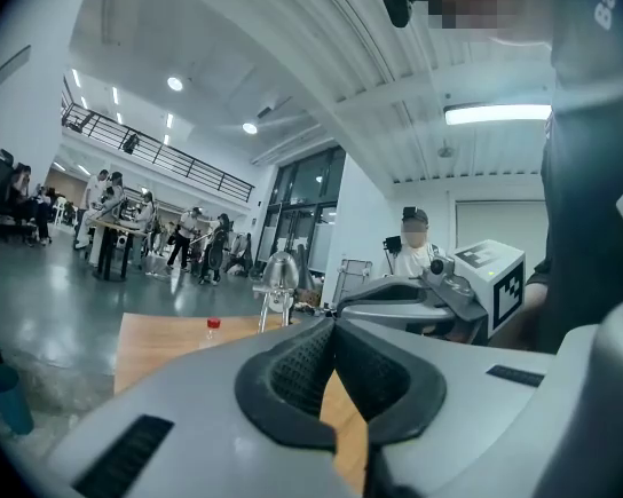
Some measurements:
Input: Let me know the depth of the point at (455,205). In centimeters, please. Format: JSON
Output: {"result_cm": 211.3}
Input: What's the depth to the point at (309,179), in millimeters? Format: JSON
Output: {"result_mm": 4465}
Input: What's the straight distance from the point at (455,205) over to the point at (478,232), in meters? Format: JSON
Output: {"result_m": 0.562}
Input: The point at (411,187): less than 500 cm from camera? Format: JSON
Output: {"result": true}
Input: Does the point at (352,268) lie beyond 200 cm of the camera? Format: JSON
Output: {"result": true}
